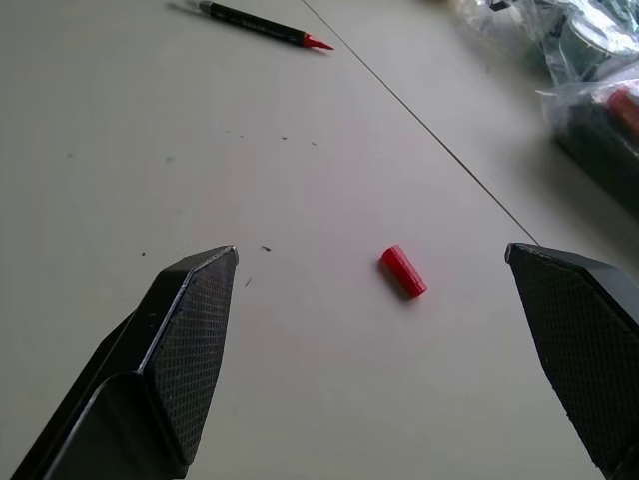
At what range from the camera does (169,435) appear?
0.210 ft

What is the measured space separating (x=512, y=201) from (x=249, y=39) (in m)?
0.25

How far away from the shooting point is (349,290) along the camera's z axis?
0.21 m

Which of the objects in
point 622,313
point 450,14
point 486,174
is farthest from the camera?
point 450,14

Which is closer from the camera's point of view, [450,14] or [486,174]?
[486,174]

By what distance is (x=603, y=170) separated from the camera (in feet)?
1.07

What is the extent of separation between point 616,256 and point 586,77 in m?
0.20

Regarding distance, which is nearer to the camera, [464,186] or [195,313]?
[195,313]

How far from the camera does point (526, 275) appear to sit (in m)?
0.09

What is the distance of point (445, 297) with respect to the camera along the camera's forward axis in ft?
0.74

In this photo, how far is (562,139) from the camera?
0.34 metres

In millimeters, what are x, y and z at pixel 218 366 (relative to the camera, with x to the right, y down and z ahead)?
(-21, 28, 87)

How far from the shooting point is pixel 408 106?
12.97 inches

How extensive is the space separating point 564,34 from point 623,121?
14.8 cm

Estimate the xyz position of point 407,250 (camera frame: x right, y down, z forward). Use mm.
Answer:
(57, 6, 238)

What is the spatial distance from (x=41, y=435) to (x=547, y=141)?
1.335 feet

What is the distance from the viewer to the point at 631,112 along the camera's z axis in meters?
0.30

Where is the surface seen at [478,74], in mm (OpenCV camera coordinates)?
(165, -166, 391)

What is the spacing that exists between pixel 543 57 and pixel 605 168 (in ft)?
0.56

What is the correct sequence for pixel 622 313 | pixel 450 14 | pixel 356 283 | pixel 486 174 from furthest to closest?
1. pixel 450 14
2. pixel 486 174
3. pixel 356 283
4. pixel 622 313

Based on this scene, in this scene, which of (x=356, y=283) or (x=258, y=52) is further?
(x=258, y=52)

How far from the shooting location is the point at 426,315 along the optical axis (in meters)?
0.21

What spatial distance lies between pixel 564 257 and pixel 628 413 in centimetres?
3.0
